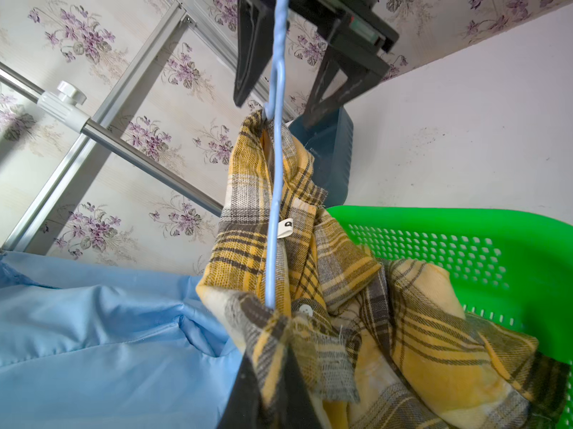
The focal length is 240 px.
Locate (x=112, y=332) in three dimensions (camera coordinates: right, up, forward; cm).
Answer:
(-17.0, -10.8, 22.5)

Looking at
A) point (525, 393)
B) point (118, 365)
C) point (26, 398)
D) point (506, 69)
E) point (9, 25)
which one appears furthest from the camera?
point (9, 25)

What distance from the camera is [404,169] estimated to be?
37.7cm

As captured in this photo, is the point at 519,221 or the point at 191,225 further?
the point at 191,225

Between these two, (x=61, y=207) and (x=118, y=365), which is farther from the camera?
(x=61, y=207)

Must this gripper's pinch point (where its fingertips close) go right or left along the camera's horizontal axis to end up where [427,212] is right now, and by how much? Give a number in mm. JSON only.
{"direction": "right", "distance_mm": 128}

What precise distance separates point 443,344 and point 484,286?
84mm

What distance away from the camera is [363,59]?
0.18m

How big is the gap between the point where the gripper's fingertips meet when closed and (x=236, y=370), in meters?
0.22

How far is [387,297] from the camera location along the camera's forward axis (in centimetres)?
22.5

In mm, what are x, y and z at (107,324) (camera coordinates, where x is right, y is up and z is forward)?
(-176, -101, 226)

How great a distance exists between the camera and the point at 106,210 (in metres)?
0.52

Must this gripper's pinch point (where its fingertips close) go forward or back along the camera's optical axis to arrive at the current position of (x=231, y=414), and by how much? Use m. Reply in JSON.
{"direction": "back", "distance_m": 0.036}

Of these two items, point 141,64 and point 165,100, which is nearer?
point 141,64

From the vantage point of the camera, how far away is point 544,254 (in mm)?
165

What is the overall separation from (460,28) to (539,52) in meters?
0.18

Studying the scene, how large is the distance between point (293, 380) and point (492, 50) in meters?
0.50

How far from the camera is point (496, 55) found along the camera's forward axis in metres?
0.36

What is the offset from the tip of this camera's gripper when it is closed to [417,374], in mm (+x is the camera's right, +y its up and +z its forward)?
(107, -67, 100)

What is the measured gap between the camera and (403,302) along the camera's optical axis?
21.3cm

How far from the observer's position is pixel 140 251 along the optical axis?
0.56m

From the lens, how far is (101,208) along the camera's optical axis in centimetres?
51.3

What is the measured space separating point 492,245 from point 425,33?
18.37 inches

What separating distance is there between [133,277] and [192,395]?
30.1 centimetres

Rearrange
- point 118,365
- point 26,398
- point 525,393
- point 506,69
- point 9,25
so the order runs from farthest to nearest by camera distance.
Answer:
1. point 9,25
2. point 506,69
3. point 118,365
4. point 525,393
5. point 26,398

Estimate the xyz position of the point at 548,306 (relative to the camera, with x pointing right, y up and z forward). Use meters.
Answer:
(0.185, -0.061, 0.185)

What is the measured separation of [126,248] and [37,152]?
24.7 centimetres
